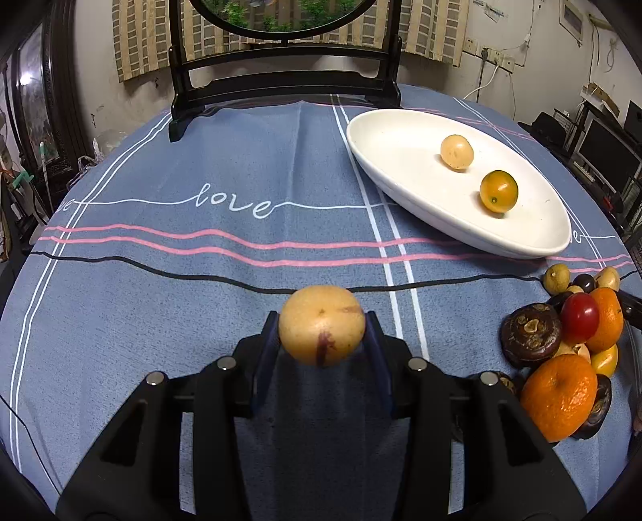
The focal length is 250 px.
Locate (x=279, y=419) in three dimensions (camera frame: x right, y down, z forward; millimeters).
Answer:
(-19, 75, 93)

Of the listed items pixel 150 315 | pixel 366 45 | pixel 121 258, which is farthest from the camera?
pixel 366 45

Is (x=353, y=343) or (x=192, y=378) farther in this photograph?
(x=353, y=343)

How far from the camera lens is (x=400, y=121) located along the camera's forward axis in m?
0.268

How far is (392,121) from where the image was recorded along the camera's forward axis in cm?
26.4

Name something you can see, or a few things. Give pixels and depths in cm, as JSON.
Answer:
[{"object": "pale fruit", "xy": [456, 152], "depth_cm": 21.4}, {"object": "yellow-green fruit", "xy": [498, 191], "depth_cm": 16.3}, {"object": "white oval plate", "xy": [405, 188], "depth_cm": 14.6}, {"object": "tan round fruit", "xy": [322, 326], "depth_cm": 9.7}]

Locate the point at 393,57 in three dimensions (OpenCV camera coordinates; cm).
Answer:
(11.8, -31.7, 29.0)

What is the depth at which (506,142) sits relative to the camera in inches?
12.37

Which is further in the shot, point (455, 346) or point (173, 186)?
point (173, 186)

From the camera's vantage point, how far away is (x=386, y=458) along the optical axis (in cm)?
8.0

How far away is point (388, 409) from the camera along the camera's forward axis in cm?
6.2

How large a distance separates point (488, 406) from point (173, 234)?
198mm

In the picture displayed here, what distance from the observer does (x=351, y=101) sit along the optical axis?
389 millimetres

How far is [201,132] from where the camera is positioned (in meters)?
0.281

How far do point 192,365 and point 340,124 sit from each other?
321 millimetres

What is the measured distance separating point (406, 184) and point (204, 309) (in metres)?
0.186

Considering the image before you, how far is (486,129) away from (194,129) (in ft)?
1.622

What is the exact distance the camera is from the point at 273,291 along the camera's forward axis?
0.443 ft
